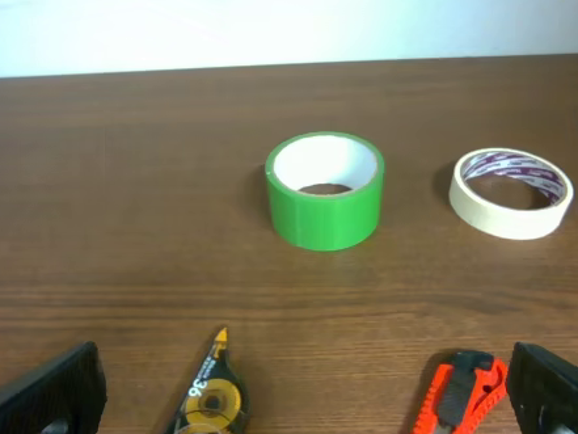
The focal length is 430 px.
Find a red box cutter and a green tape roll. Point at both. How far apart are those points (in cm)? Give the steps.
Red box cutter: pixel (465, 392), depth ≈ 22.5 cm
Green tape roll: pixel (323, 222), depth ≈ 30.4 cm
Offset in the image plane ≈ 11.5 cm
Depth offset = 30.4 − 22.5 = 7.9 cm
Total distance = √(offset in the image plane² + depth offset²) = √(11.5² + 7.9²) = 14.0 cm
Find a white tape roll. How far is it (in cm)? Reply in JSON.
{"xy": [503, 222], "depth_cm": 32.0}
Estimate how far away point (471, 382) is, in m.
0.229
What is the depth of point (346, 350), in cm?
25.9
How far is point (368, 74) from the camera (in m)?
0.566
